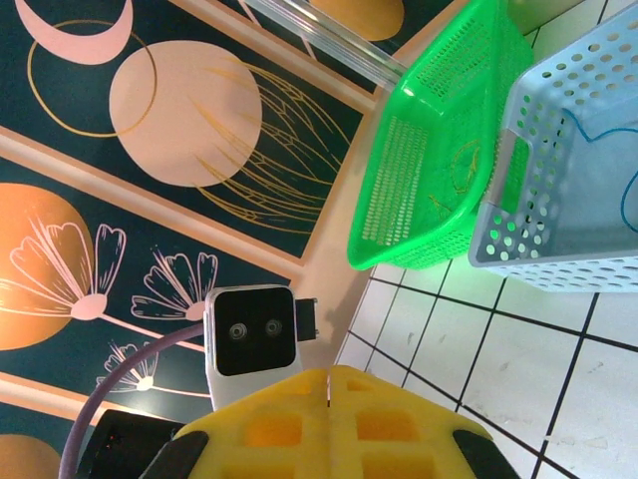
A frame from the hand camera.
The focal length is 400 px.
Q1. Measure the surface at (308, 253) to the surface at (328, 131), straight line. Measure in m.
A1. I get 0.237m.

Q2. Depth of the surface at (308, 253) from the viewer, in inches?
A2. Roughly 29.5in from the viewpoint.

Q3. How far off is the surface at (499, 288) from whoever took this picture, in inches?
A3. Around 16.2in.

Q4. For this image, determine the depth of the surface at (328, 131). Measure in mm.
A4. 752mm, roughly.

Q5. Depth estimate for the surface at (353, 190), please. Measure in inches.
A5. The surface at (353, 190) sits about 30.3in away.

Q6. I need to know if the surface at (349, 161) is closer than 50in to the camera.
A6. Yes.

